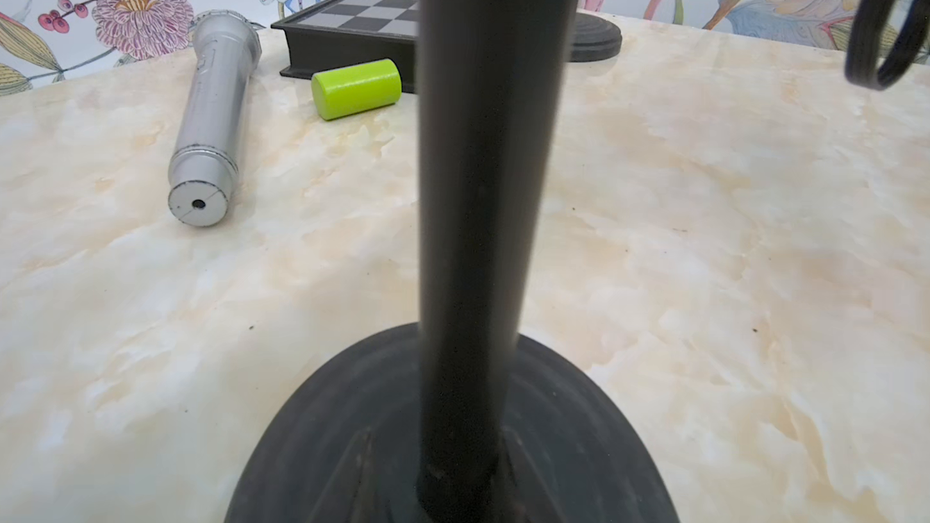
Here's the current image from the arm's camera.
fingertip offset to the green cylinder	0.054 m left; 0.024 m up; 0.247 m forward.
